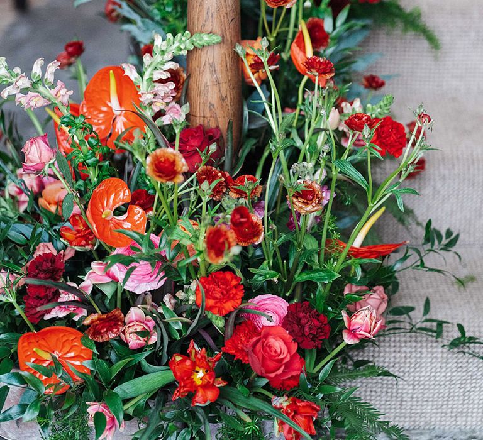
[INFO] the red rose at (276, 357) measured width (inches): 3.3
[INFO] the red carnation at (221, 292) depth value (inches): 40.1
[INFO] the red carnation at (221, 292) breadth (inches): 2.4
